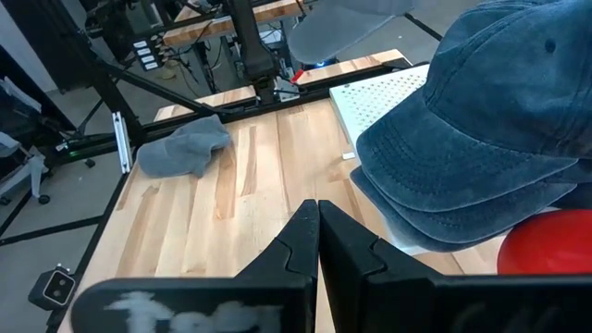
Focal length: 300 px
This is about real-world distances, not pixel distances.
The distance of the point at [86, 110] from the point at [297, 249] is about 408.7 centimetres.
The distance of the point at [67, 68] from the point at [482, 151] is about 466.6 centimetres.
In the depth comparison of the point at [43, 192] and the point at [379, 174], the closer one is the point at [379, 174].
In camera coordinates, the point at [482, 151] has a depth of 22.4 centimetres.
